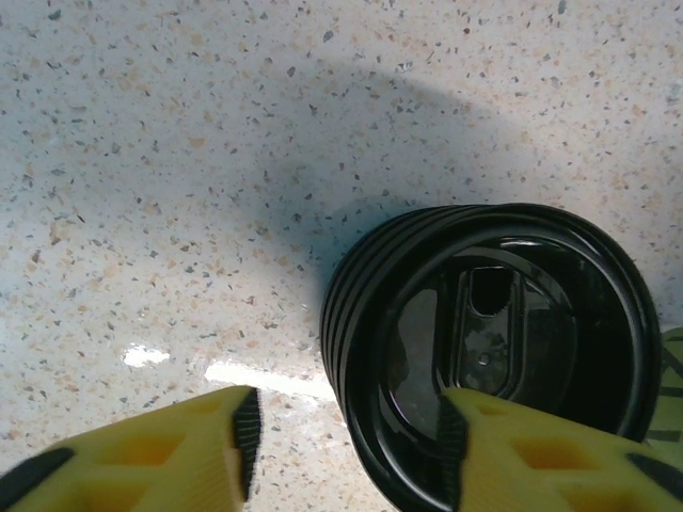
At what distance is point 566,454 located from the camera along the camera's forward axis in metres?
0.07

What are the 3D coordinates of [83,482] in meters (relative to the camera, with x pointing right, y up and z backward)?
(-0.036, -0.031, -0.057)

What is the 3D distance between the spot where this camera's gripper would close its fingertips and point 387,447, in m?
0.02

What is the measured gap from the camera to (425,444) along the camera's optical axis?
121 millimetres

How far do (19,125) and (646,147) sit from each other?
246 millimetres

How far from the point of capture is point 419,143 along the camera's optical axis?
0.535ft

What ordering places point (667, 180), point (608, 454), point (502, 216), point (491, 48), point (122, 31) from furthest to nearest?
point (667, 180), point (491, 48), point (122, 31), point (502, 216), point (608, 454)

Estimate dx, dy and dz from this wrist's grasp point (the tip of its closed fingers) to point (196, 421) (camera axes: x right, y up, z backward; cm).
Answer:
(-2.6, 0.5, 2.1)

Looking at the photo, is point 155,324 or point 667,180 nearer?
point 155,324

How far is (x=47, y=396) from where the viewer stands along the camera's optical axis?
0.15 metres

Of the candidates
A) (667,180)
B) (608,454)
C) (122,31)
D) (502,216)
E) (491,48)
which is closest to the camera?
(608,454)

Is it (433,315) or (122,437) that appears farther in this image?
(433,315)

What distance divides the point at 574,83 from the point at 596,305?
3.98 inches

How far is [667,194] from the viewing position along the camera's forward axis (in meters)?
0.18

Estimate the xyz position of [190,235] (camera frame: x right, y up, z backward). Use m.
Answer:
(-0.056, 0.008, -0.155)

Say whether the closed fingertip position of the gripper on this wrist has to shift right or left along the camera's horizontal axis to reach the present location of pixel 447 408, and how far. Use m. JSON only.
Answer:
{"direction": "right", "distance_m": 0.021}

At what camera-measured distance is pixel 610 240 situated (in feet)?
0.36

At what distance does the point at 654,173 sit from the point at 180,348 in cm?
21.4

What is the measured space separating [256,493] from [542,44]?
219mm

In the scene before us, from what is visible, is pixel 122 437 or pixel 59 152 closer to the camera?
pixel 122 437

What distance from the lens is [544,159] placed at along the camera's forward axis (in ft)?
0.56

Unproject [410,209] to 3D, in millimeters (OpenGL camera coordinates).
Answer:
(27, 18, -166)

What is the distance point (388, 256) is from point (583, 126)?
4.90 inches

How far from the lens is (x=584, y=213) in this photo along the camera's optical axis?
17.9 cm

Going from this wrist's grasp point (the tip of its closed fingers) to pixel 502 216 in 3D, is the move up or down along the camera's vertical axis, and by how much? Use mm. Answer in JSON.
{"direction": "up", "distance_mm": 44}

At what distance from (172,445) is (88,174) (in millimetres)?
116

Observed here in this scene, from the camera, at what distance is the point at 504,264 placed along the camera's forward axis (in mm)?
119
